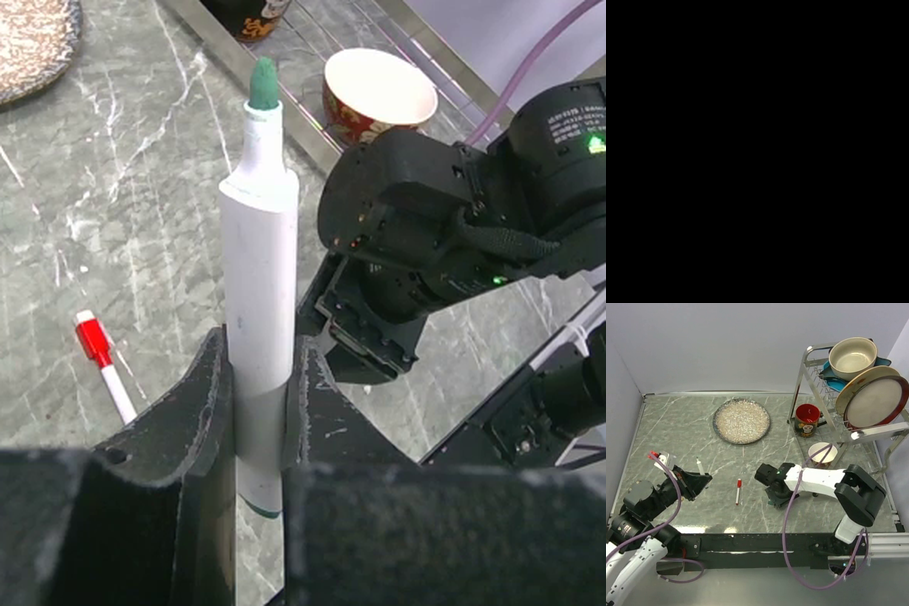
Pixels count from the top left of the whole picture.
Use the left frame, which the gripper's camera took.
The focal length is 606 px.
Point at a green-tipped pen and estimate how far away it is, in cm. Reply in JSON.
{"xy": [257, 233], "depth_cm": 9.3}
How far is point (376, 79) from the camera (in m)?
0.60
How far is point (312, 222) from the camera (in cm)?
56.8
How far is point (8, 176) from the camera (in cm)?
43.3
